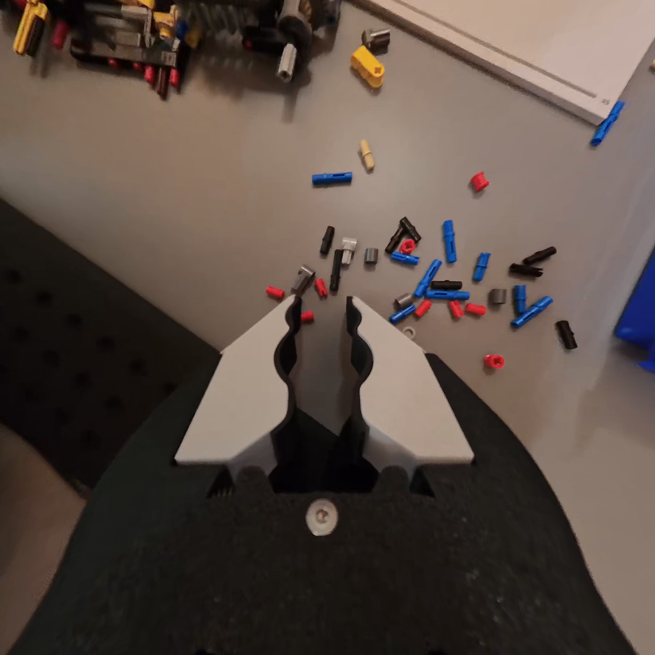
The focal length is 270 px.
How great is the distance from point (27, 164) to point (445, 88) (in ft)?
0.86

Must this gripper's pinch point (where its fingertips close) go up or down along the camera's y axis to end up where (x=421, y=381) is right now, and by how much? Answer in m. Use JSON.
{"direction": "down", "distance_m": 0.032}

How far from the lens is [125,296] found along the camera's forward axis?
158 mm

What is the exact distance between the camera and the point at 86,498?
16.8 centimetres

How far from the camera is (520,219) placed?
0.16 m

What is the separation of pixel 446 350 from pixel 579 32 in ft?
0.65

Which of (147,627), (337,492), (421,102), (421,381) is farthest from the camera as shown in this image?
(421,102)

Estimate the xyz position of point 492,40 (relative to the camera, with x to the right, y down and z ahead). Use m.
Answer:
(0.096, -0.166, 0.160)

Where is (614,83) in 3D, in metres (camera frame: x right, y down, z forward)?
(0.161, -0.136, 0.154)

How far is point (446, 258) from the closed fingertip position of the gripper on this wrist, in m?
0.08

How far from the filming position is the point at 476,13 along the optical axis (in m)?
0.16

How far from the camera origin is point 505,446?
0.215 ft

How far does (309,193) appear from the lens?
16.6 centimetres

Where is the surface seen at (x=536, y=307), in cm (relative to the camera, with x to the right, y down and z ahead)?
(11.6, -1.1, 15.3)

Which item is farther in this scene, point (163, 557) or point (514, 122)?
point (514, 122)

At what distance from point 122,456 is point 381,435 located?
61mm

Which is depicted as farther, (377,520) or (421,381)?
(421,381)

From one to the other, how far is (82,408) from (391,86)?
0.834 ft

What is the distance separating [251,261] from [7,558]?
23.6 cm

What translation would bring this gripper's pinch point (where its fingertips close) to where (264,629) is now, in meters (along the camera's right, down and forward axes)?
(-0.008, 0.057, -0.114)

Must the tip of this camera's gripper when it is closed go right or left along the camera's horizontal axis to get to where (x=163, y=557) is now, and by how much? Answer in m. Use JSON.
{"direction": "left", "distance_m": 0.026}

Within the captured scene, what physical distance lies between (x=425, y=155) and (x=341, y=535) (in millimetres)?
189

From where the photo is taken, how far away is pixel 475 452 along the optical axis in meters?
0.06

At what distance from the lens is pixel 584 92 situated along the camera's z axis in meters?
0.15

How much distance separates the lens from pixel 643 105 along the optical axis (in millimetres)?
157

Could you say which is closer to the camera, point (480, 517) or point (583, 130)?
point (480, 517)

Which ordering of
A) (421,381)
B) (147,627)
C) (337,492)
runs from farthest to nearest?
1. (337,492)
2. (421,381)
3. (147,627)
